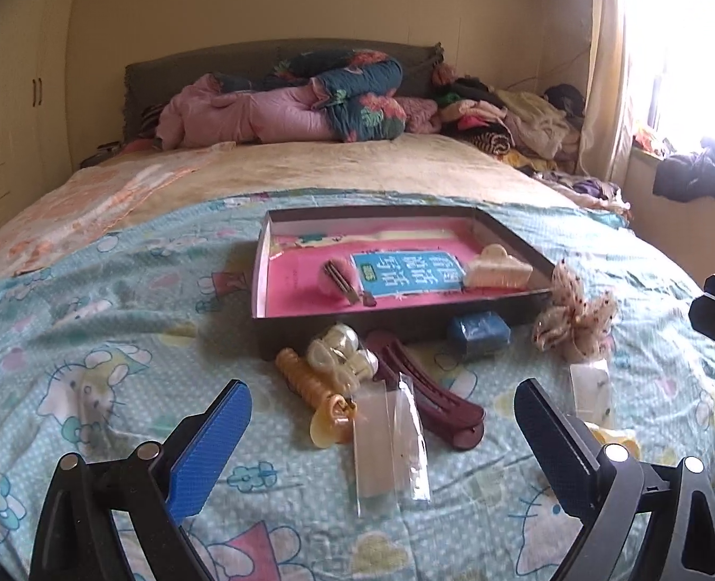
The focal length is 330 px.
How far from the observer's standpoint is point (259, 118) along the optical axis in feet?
3.643

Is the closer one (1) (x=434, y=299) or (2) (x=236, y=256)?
(1) (x=434, y=299)

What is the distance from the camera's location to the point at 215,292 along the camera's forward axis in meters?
0.304

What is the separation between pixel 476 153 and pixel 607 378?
116.7cm

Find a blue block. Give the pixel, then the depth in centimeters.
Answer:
(478,331), 23.5 centimeters

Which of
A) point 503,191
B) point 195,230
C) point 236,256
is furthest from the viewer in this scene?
point 503,191

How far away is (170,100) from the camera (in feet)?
4.718

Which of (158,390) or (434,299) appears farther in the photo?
(434,299)

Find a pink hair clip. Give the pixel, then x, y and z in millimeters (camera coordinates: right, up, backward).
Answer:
(336,283), at (-19, 6, -293)

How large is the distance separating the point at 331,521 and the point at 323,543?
1.4 centimetres

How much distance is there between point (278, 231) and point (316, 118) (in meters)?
0.969

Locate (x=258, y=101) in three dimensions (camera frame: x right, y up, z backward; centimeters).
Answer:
(-40.3, 74.4, -109.2)

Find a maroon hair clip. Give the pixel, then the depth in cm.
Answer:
(429, 392), 20.7 cm

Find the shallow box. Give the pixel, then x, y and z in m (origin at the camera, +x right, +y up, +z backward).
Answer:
(407, 322), at (0.038, -0.025, -0.244)

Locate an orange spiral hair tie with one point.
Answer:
[307, 380]

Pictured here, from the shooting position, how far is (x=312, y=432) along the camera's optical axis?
0.593 ft

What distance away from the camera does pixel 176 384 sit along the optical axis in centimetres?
20.4

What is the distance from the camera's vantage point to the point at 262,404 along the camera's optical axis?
0.654 ft

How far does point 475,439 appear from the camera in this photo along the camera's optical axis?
0.182 m

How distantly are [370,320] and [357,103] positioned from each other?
1.210 metres

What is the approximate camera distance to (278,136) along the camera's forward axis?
3.795ft

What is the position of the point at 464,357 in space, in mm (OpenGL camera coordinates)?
(82, -51, -235)

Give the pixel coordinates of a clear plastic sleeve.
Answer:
[388, 449]
